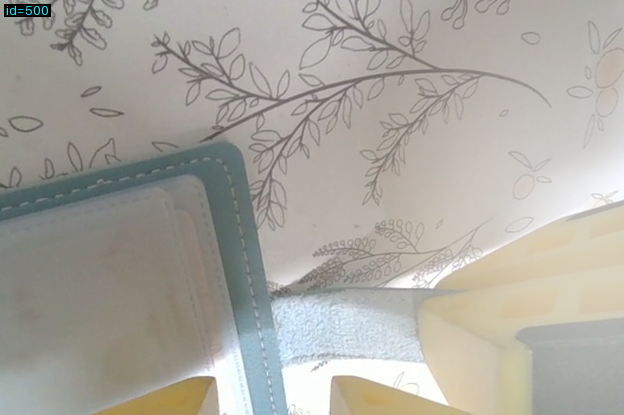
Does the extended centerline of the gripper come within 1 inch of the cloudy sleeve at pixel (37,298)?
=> nope
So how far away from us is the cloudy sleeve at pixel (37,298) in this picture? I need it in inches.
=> 3.6 inches
